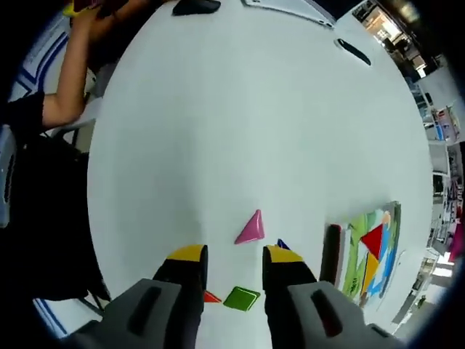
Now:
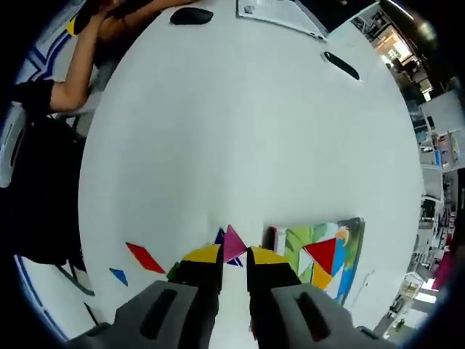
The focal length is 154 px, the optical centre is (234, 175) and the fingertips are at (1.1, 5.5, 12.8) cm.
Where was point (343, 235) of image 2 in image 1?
[387, 220]
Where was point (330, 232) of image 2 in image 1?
[378, 219]
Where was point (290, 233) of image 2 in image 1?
[351, 227]
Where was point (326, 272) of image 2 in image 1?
[376, 258]
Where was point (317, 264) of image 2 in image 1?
[370, 252]
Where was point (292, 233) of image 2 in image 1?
[352, 226]
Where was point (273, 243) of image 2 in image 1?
[338, 241]
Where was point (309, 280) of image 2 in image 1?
[364, 269]
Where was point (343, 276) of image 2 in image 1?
[386, 260]
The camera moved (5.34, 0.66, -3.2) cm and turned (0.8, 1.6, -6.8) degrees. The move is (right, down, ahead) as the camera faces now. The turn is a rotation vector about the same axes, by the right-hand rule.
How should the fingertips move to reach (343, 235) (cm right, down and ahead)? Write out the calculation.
In image 1: (387, 220)
Lens distortion: too large to triangulate
Depth by eye ≈ 17.0 cm
Right of the camera ≈ 15.9 cm
Down from the camera ≈ 8.8 cm
Offset = (right, down, depth) − fingertips = (15.9, 8.8, 17.0) − (1.1, 5.5, 12.8) = (14.8, 3.3, 4.2) cm
Would closing now pinch that exact spot? no
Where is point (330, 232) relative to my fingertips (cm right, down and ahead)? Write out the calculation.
In image 1: (378, 219)
Lens distortion: too large to triangulate
Depth by eye ≈ 16.8 cm
Right of the camera ≈ 12.9 cm
Down from the camera ≈ 7.7 cm
Offset = (right, down, depth) − fingertips = (12.9, 7.7, 16.8) − (1.1, 5.5, 12.8) = (11.8, 2.2, 4.0) cm
Would closing now pinch that exact spot? no
